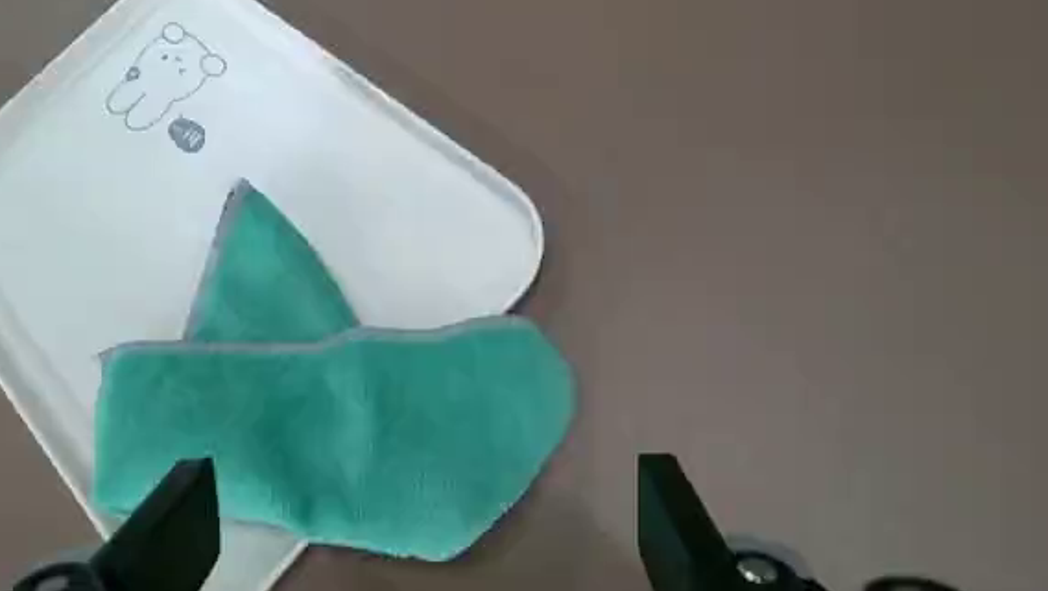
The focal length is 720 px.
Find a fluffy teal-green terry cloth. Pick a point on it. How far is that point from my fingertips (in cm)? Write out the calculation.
Where the fingertips would meet: pixel (433, 460), depth: about 15.6 cm
Fluffy teal-green terry cloth: pixel (390, 442), depth: about 26.1 cm
Ahead = object depth - fingertip depth = 26.1 - 15.6 = 10.5 cm
Right of the fingertips: about -2.2 cm
Down from the fingertips: about 3.0 cm
Straight-line distance = sqrt(ahead^2 + right^2 + down^2) = sqrt(10.5^2 + (-2.2)^2 + 3.0^2) = 11.1 cm
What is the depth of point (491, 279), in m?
0.308
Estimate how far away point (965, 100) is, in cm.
29.9
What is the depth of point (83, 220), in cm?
37.0
